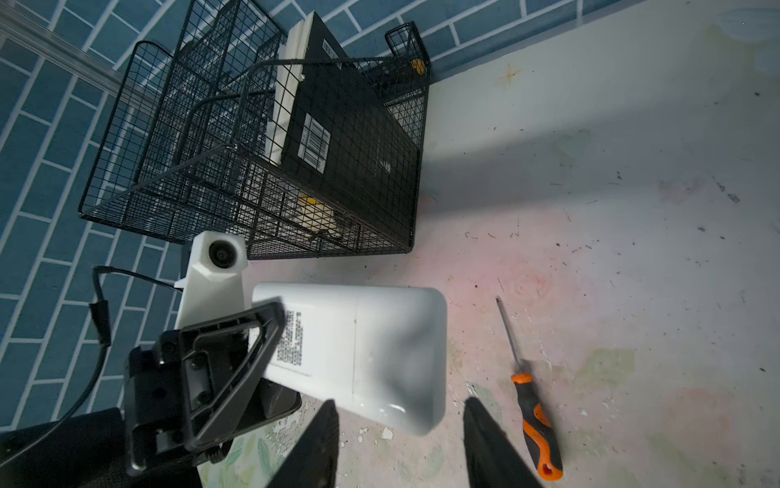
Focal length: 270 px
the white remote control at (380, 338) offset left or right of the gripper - 0.6 centimeters left
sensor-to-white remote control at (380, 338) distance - 11.8 centimeters
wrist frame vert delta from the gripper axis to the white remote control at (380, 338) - 0.5 centimeters up
